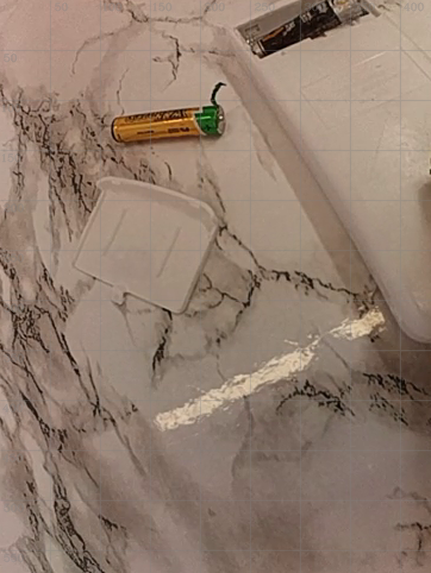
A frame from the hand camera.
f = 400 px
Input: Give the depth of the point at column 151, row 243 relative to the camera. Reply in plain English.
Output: It's about 133 mm away.
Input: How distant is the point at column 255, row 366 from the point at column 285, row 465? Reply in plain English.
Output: approx 31 mm
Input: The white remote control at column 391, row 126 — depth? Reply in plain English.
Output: I'd estimate 97 mm.
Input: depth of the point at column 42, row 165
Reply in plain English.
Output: 160 mm from the camera.
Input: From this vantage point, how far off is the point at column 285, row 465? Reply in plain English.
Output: Close to 107 mm.
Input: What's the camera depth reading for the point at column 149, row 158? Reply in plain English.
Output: Its depth is about 142 mm.
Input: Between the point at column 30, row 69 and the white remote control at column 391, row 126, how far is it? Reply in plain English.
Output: ~189 mm
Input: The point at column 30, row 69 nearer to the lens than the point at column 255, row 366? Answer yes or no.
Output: no
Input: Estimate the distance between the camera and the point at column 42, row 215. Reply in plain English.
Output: It's 154 mm away.
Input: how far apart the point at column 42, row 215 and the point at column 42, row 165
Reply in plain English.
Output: The distance is about 25 mm.
